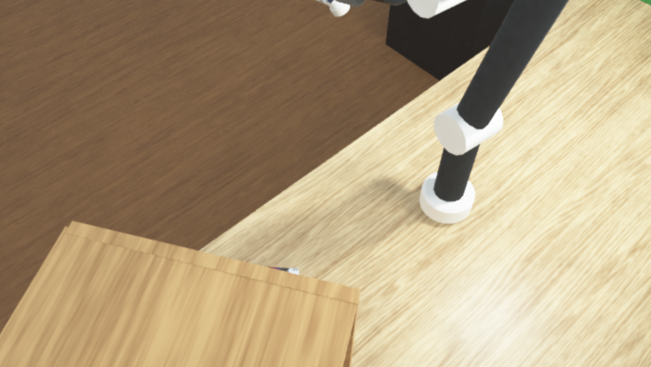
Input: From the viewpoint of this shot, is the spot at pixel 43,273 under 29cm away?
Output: No
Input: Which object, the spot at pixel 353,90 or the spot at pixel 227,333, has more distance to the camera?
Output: The spot at pixel 353,90
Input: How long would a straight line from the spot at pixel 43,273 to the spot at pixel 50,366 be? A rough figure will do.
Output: Approximately 9cm
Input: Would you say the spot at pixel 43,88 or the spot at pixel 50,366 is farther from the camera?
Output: The spot at pixel 43,88
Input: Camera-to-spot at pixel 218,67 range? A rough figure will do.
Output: Approximately 236cm
